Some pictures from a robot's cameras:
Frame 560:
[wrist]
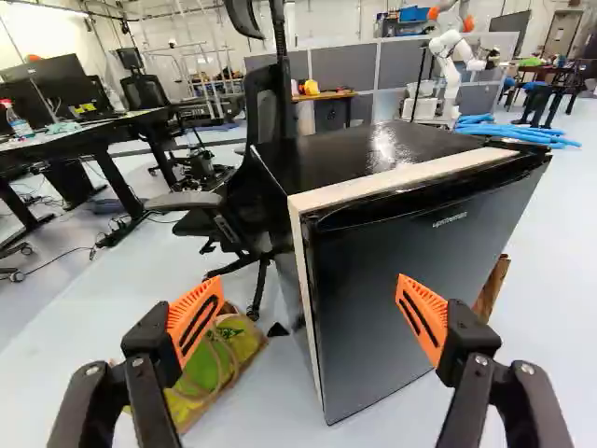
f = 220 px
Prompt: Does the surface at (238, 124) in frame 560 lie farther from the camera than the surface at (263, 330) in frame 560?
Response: Yes

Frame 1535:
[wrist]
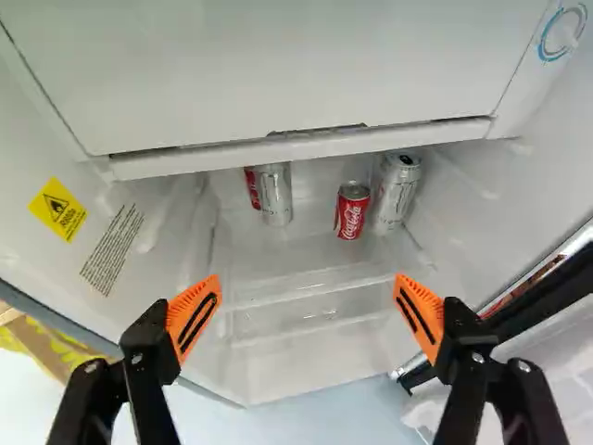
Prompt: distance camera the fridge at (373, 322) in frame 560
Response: 17.1 inches

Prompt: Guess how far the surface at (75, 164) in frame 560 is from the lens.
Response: 95.4 inches

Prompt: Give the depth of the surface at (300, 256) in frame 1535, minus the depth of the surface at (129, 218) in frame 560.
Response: -48.7 inches

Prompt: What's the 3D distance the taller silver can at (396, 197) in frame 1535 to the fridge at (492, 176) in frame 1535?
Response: 5.1 inches

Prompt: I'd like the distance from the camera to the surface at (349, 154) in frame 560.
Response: 17.2 inches

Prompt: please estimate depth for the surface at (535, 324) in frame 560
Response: 36.1 inches

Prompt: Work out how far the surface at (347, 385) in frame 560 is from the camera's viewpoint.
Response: 22.6 inches

